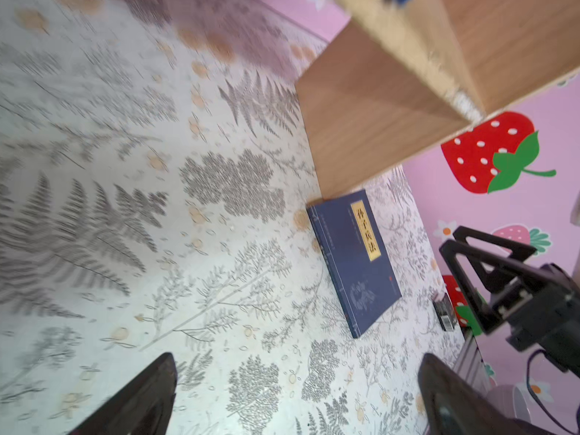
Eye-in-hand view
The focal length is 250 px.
Along the direction of approach, how far does the yellow label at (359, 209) lie ahead of the tips, in inches? Return JSON.
=> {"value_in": 12.3}
quick check: the yellow label left or right of the tool tip
Return JSON.
=> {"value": "right"}
